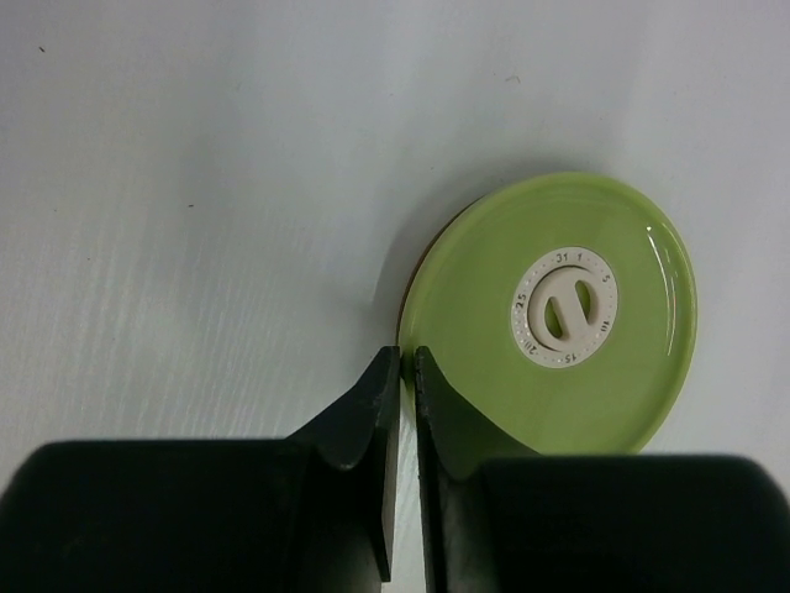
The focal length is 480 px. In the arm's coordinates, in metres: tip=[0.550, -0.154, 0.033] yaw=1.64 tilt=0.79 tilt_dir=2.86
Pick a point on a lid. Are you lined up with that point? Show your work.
Lid: at (556, 321)
Going straight down, the gripper lands at: (394, 351)
Error right in the image ≈ 0.054 m
Error up in the image ≈ 0.008 m
Image right, in the arm's axes = (cos(yaw), sin(yaw)) = (cos(1.64), sin(1.64)) = (-0.069, 0.998)
Image up, in the arm's axes = (-sin(yaw), cos(yaw)) = (-0.998, -0.069)
Move = error right × image right + error up × image up = 0.054 × (-0.069, 0.998) + 0.008 × (-0.998, -0.069) = (-0.012, 0.053) m
Goal = tip + move = (0.550, -0.154) + (-0.012, 0.053) = (0.538, -0.101) m
Length of the move = √((-0.012)² + 0.053²) = 0.054 m
Lined up (within 0.02 m)? 0.054 ≥ 0.02, so no
